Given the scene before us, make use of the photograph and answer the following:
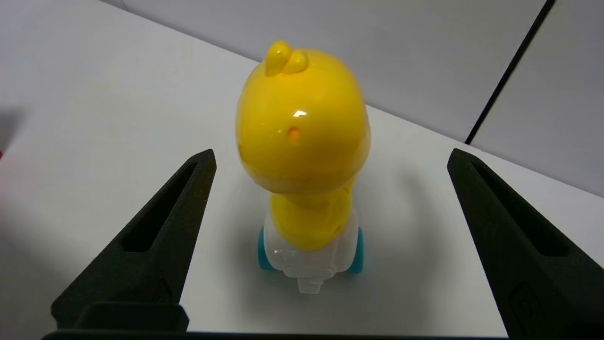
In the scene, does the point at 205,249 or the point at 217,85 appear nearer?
the point at 205,249

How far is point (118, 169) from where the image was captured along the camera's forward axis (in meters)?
0.24

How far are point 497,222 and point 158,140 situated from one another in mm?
247

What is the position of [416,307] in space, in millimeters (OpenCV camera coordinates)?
(66, 78, 180)

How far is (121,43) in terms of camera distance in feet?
1.09

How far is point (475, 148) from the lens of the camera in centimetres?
24.3

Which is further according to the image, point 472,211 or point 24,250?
point 24,250

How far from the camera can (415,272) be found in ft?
0.63

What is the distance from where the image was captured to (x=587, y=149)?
0.20m

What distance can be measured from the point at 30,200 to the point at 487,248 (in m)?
0.29

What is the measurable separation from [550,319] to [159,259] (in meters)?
0.10

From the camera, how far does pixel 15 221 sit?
0.22m

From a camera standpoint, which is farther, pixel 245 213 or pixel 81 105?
pixel 81 105

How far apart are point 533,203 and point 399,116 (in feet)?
0.38

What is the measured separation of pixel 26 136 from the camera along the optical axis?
0.26 meters

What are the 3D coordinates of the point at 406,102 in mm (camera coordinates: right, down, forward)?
(83, -58, 248)

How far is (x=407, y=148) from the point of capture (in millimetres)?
246

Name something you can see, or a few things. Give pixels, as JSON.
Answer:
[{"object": "duck", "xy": [304, 155]}]
